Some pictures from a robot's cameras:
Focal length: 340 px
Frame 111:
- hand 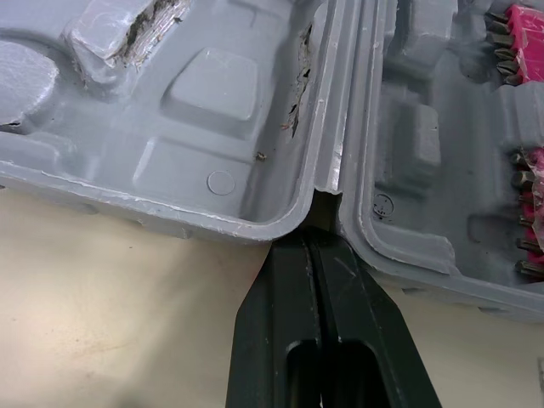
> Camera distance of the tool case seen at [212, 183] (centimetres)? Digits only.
10.1
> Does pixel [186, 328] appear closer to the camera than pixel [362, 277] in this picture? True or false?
false
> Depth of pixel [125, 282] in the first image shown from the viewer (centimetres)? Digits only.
9.3
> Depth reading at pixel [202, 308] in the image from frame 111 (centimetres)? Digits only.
9.4
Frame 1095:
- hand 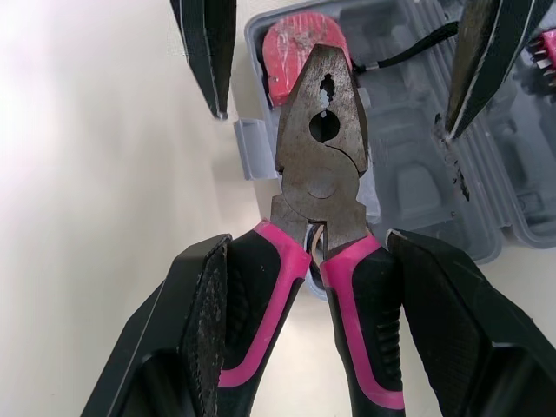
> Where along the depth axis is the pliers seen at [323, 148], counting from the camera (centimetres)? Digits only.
10.1
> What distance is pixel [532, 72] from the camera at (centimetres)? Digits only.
21.7
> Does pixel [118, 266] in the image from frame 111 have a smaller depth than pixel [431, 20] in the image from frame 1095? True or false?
true
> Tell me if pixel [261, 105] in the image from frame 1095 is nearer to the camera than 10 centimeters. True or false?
false
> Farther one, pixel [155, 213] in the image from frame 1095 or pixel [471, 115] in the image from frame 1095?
pixel [155, 213] in the image from frame 1095
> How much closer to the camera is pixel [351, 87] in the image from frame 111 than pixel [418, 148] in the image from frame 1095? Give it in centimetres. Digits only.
12.0
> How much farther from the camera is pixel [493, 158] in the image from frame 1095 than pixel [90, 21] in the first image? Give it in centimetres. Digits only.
11.6
